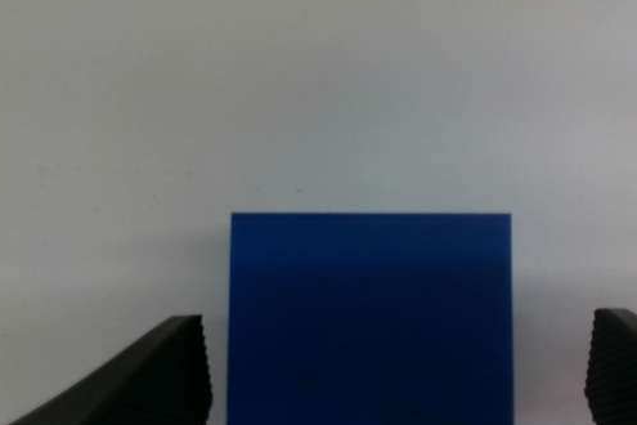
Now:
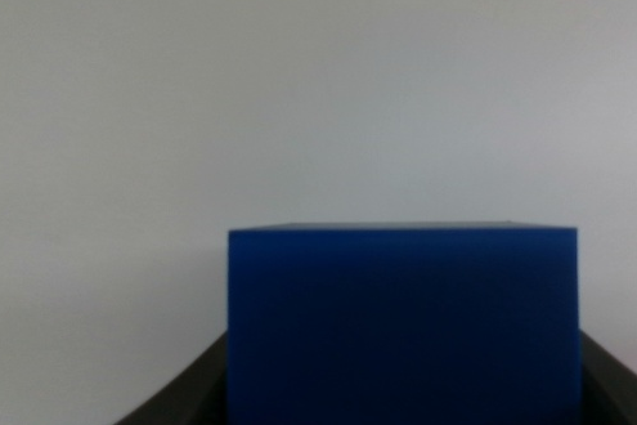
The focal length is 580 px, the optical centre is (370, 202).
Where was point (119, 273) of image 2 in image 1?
[115, 207]
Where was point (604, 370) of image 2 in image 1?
on the gripper
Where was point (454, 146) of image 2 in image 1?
[489, 62]
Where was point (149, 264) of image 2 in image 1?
[149, 197]
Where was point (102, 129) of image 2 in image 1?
[95, 47]
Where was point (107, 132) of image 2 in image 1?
[100, 50]
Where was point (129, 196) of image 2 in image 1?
[125, 121]
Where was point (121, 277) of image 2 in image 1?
[118, 211]
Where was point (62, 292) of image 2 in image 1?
[54, 228]
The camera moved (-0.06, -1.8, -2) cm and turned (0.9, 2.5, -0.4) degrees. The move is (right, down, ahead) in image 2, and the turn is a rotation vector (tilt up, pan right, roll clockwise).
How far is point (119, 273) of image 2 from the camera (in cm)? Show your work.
In image 1: (115, 207)
Lens distortion: small
Corrected for the turn = (115, 207) rotated by (-0.9, -2.5, 0.4) degrees = (84, 214)
Disparity in y = 214 - 273 = -59 px
Pixels from centre = 214 - 202 = 12 px
Depth = (focal length × move down - pixels from centre × move ahead) / disparity = (580 × (-1.8) - 12 × (-2)) / (-59) = (-1044 - (-24)) / (-59) = -1020 / (-59) = 17.3 cm
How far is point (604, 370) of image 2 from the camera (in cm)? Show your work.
In image 1: it moves with the camera, so can't triangulate
Depth by eye ≈ 8.9 cm
